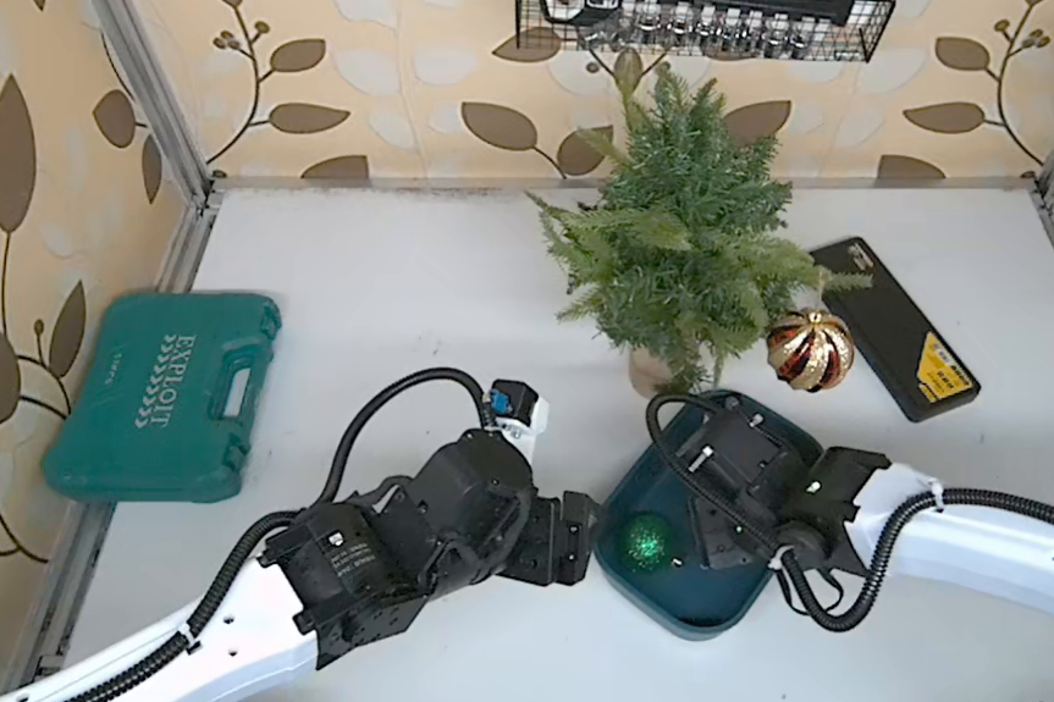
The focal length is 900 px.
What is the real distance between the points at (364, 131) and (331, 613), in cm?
81.4
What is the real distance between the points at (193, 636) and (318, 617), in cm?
6.5
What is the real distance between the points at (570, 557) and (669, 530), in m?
0.239
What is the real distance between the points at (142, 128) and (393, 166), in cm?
32.0
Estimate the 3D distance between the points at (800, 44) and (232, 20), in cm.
66.2
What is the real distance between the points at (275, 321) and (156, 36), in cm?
38.1
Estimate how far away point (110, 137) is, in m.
1.071
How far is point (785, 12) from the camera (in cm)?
87.8
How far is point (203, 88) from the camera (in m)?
1.158
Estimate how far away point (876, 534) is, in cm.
58.2
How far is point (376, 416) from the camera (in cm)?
71.1
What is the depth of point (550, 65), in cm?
112.2
